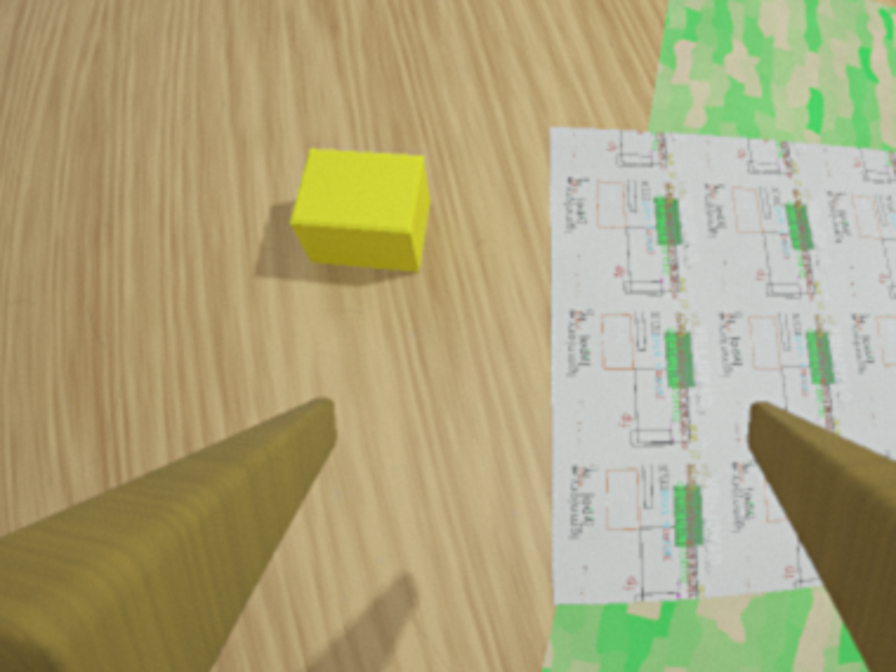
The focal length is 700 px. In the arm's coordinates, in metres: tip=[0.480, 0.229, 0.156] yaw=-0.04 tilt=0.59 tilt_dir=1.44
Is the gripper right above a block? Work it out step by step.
Block: pixel (361, 208)
Where the gripper would land: (520, 493)
Error right in the image ≈ -0.064 m
Error up in the image ≈ 0.099 m
Image right, in the arm's axes = (cos(yaw), sin(yaw)) = (cos(-0.04), sin(-0.04)) = (0.999, -0.040)
Image up, in the arm's axes = (-sin(yaw), cos(yaw)) = (0.040, 0.999)
Move = error right × image right + error up × image up = -0.064 × (0.999, -0.040) + 0.099 × (0.040, 0.999) = (-0.060, 0.101) m
New position = tip + move = (0.480, 0.229) + (-0.060, 0.101) = (0.420, 0.330) m
Distance to move = √((-0.060)² + 0.101²) = 0.117 m
Lined up (within 0.02 m)? 0.117 ≥ 0.02, so no
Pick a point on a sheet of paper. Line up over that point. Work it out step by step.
Sheet of paper: pixel (814, 324)
Where the gripper would land: (520, 493)
Error right in the image ≈ 0.127 m
Error up in the image ≈ 0.071 m
Image right, in the arm's axes = (cos(yaw), sin(yaw)) = (cos(-0.04), sin(-0.04)) = (0.999, -0.040)
Image up, in the arm's axes = (-sin(yaw), cos(yaw)) = (0.040, 0.999)
Move = error right × image right + error up × image up = 0.127 × (0.999, -0.040) + 0.071 × (0.040, 0.999) = (0.130, 0.066) m
New position = tip + move = (0.480, 0.229) + (0.130, 0.066) = (0.610, 0.295) m
Distance to move = √(0.130² + 0.066²) = 0.146 m
Lined up already (within 0.02 m)? 0.146 ≥ 0.02, so no
